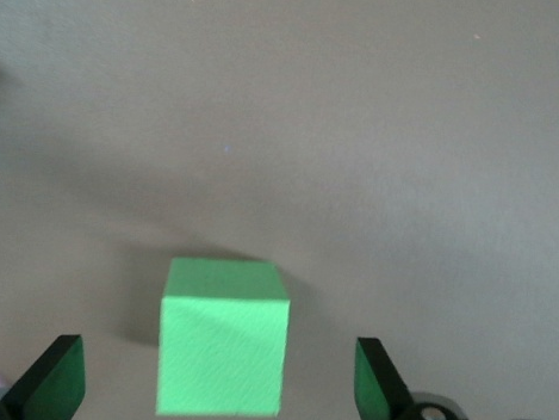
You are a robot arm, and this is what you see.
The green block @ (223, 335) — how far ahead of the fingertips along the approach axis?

roughly 5.3 cm

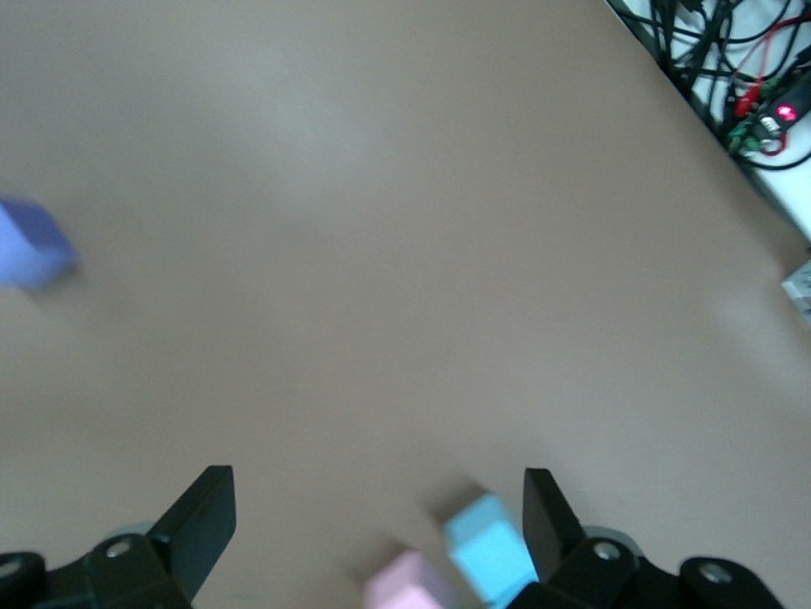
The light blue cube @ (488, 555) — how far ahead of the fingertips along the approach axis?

roughly 27.5 cm

